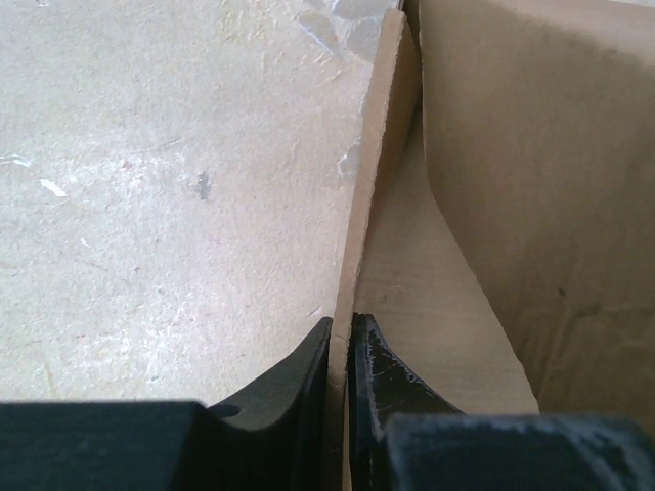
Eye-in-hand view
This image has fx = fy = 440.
Tell me how far into the scene the point at (428, 174) sits, measured from the camera. Report lengths in cm. Round it. 17
What is the Euclidean distance between the point at (440, 321) and the point at (302, 203) in cm? Round it. 7
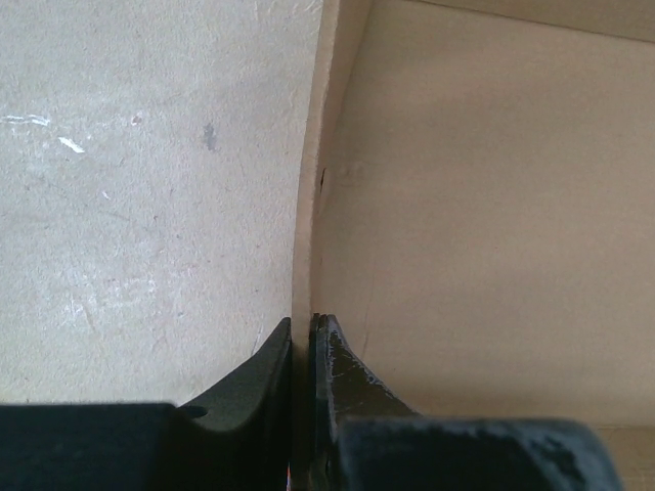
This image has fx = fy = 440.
Tell me how far into the scene the point at (375, 338) sits, measured from the camera. Report lengths in cm. Round it. 19
What is the Euclidean distance between the point at (375, 338) and the point at (85, 110) in cm? Round it. 15
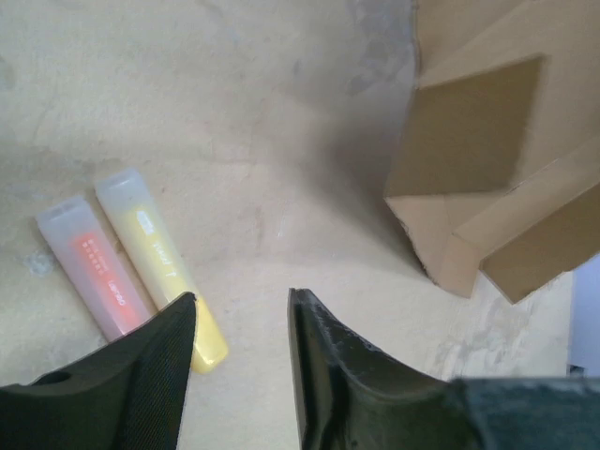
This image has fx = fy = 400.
Tell me how far into the scene the point at (129, 131) sits, measured from the camera. Report lengths in cm. Round it. 20
What is the Euclidean distance between the point at (86, 262) and the point at (216, 190) in cm? Round it. 9
